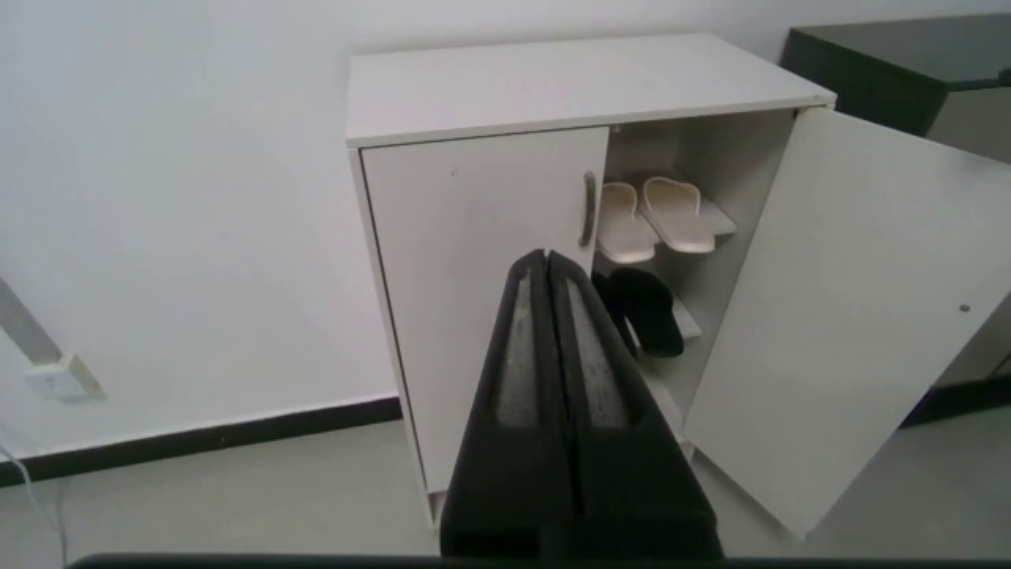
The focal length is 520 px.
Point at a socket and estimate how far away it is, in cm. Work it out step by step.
Position in the image: (60, 380)
Opposite edges: (36, 394), (89, 373)
Apparent size = √((89 − 36)² + (394 − 373)²) = 57 px
True size ≈ 8.7 cm
Depth = focal length × true size ÷ apparent size = 520 × 8.7 ÷ 57 = 79.4 cm
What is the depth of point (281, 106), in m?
0.659
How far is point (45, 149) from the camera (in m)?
0.631
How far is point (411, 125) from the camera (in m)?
0.447
